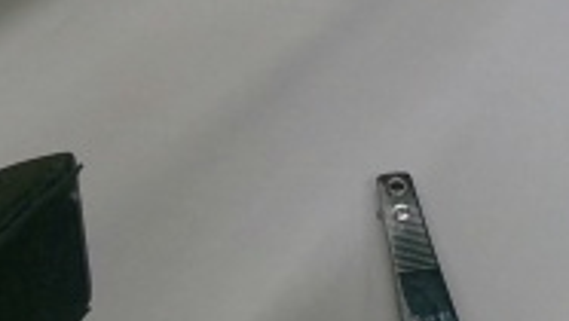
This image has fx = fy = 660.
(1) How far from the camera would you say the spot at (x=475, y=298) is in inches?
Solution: approx. 6.0 inches
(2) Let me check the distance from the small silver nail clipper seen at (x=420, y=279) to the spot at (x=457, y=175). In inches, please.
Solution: approx. 1.4 inches
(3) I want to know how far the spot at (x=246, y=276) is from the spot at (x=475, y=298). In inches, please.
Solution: approx. 2.1 inches
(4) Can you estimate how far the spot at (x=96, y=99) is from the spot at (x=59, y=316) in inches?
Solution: approx. 4.3 inches
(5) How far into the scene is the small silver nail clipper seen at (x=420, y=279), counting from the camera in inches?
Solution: approx. 5.8 inches
